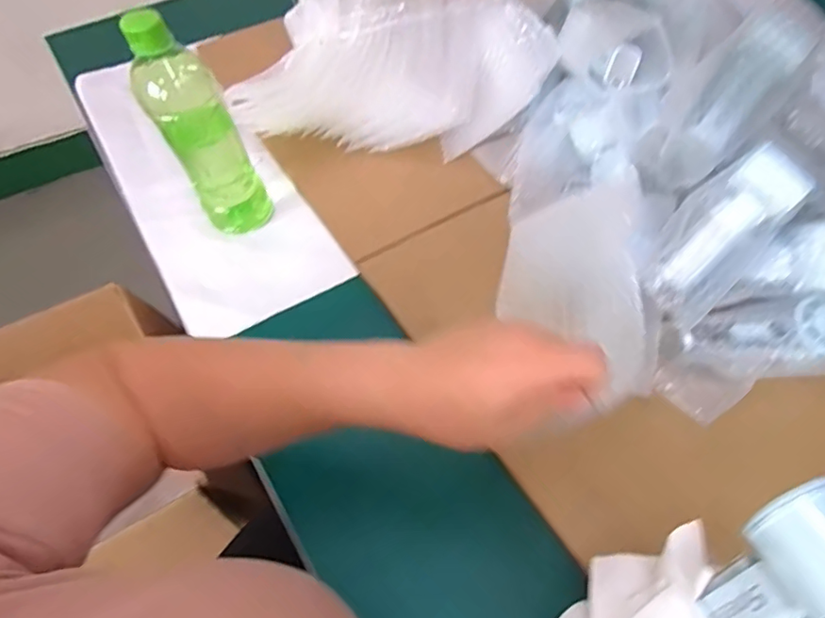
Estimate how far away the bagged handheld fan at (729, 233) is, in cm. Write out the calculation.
Edges: (789, 156), (657, 308)
Physical size ≈ 17.7 cm
Size in the image = √((789 - 657)² + (308 - 156)²) = 201 px
Focal length ≈ 530 px
Depth = focal length · physical size / size in the image = 530 · 17.7 / 201 = 46.7 cm
